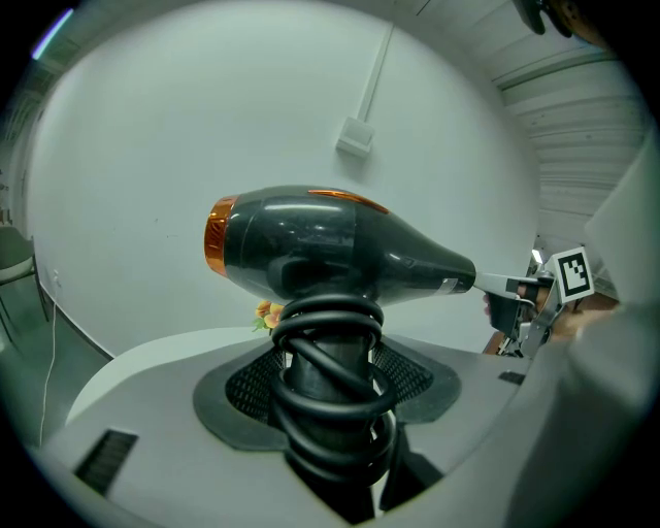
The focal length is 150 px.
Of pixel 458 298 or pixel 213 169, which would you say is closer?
pixel 213 169

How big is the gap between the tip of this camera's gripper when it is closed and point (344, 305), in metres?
0.049

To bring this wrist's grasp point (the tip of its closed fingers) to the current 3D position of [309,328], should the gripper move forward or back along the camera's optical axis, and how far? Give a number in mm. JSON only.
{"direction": "back", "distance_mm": 39}

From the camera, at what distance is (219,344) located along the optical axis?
0.287 meters

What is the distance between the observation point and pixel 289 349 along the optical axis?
7.6 cm

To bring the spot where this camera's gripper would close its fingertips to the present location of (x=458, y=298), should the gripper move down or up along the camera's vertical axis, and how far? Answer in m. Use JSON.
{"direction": "down", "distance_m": 0.126}

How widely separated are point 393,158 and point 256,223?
502 mm

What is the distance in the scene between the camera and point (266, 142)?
0.327 metres

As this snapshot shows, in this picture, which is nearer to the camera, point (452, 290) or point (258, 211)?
point (258, 211)

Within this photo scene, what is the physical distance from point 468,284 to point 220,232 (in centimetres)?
17.1

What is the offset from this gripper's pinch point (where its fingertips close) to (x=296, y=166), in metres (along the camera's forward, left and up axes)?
(0.251, 0.095, 0.304)

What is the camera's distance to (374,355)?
8.6 centimetres

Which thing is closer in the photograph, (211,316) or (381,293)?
(381,293)

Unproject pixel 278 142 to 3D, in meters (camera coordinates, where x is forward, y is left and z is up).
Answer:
(0.334, 0.133, 0.312)

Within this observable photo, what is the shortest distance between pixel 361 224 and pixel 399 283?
0.136ft

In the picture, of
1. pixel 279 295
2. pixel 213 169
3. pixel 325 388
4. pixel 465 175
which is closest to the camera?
pixel 325 388

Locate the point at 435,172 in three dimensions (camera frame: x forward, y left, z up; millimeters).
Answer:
(443, -372, 320)

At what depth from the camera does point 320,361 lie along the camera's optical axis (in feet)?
0.214

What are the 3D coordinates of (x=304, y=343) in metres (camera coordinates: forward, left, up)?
(0.070, 0.012, -0.039)

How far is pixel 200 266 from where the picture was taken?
0.372m

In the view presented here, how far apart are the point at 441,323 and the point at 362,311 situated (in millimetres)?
849

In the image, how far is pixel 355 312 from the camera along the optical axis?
7.4 centimetres

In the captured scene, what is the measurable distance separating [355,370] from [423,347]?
0.036 metres

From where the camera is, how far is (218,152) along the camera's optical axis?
0.305 metres

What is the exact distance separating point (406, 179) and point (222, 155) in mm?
539

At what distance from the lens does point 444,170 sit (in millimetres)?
448

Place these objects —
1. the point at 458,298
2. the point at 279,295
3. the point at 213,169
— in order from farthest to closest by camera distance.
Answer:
the point at 458,298 > the point at 213,169 > the point at 279,295
